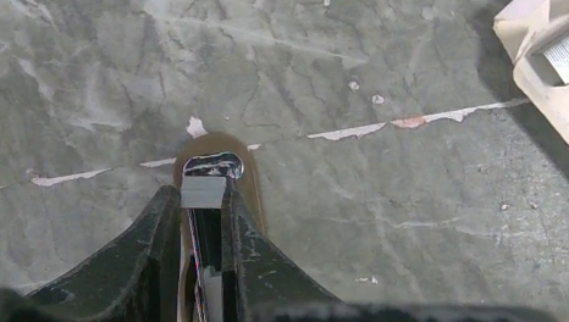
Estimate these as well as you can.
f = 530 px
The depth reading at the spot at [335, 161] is 17.7 centimetres.
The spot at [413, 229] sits 17.8 centimetres from the camera.
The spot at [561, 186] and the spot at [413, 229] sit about 4.7 centimetres from each other.
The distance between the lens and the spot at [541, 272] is 17.7 centimetres.
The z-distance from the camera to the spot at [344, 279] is 17.9 centimetres.
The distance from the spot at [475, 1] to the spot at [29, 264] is 17.6 centimetres.
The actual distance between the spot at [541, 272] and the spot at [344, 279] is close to 6.1 centimetres.
